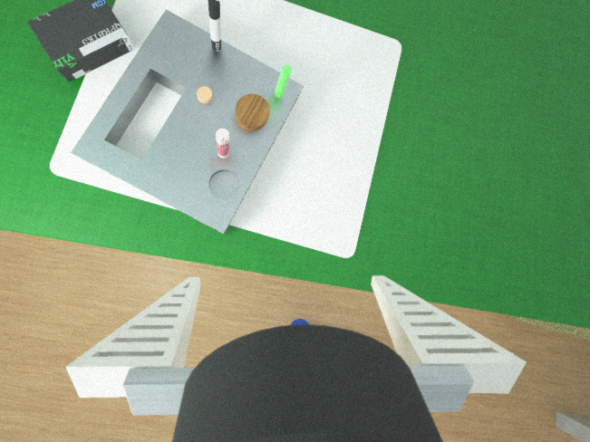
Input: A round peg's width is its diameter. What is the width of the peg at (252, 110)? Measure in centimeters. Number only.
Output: 4
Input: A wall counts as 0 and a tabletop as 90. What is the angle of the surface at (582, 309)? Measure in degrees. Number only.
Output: 90
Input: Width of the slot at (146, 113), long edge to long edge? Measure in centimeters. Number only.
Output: 4
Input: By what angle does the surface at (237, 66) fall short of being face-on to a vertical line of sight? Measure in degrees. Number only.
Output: 0
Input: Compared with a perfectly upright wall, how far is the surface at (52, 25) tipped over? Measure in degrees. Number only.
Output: 90
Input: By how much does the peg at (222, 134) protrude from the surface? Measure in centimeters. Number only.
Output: 6
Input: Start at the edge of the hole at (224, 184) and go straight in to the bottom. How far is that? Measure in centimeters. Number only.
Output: 1
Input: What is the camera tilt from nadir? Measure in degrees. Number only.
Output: 13
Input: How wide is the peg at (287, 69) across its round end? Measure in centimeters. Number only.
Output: 1
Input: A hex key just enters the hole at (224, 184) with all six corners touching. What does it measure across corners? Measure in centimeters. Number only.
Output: 3
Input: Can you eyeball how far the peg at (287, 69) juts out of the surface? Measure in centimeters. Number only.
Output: 5
